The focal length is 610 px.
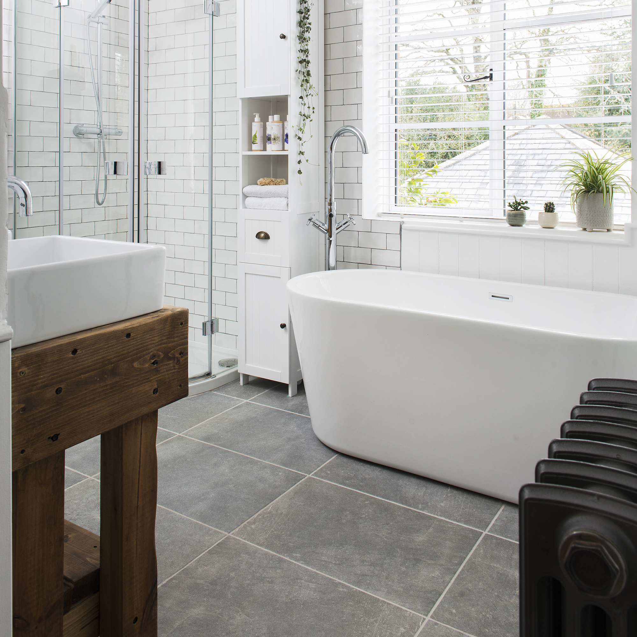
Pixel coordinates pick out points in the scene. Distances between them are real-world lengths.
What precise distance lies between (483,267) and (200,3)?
2150 mm

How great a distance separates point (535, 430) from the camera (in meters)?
2.21

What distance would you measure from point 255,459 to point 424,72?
2378 mm

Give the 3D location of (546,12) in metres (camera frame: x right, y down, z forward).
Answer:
(1.16, -1.56, 3.10)

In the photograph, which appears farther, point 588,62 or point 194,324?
point 194,324

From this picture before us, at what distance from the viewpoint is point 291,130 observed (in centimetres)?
337

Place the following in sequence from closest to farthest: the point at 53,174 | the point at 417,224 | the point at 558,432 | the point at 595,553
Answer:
the point at 595,553
the point at 558,432
the point at 53,174
the point at 417,224

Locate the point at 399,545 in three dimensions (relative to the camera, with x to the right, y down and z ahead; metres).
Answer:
(0.28, 0.79, 2.12)

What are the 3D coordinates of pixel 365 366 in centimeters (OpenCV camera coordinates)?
(20, 20, 257)

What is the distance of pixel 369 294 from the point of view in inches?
132

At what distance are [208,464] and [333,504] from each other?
64cm

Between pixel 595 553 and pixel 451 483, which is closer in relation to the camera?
pixel 595 553

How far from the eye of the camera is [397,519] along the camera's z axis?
2.28 m

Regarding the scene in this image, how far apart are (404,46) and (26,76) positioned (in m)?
2.07

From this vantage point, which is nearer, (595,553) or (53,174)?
(595,553)

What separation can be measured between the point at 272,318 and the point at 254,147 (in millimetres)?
994

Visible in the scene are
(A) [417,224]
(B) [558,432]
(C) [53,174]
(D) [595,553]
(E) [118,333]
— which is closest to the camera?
(D) [595,553]

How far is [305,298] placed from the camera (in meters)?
2.69

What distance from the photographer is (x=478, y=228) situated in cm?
329

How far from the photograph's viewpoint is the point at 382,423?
261cm

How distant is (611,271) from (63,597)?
2.60m

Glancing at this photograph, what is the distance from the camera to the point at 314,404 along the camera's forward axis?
286 cm

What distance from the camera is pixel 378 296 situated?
336cm
